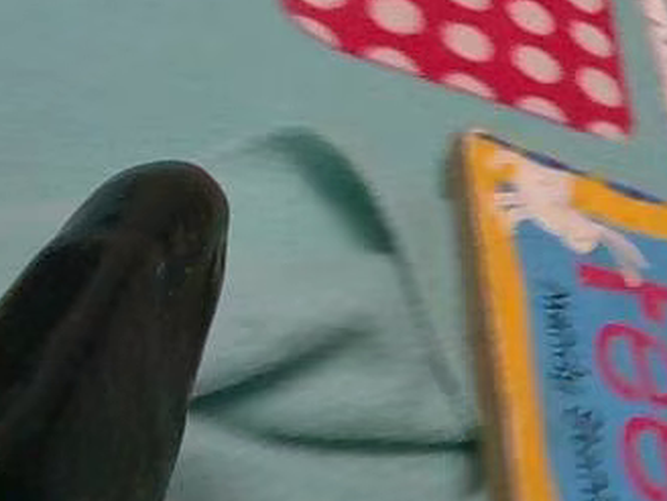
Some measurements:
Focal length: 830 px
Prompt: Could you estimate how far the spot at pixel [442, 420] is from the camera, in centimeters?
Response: ~17.1 cm

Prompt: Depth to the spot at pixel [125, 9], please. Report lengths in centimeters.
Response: ~23.0 cm

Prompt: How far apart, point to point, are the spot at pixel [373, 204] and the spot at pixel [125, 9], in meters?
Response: ~0.092 m

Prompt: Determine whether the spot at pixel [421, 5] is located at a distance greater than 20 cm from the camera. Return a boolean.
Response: true

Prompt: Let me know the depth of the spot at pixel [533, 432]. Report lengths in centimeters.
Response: ~17.1 cm

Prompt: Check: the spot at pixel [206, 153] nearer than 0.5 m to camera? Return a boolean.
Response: true

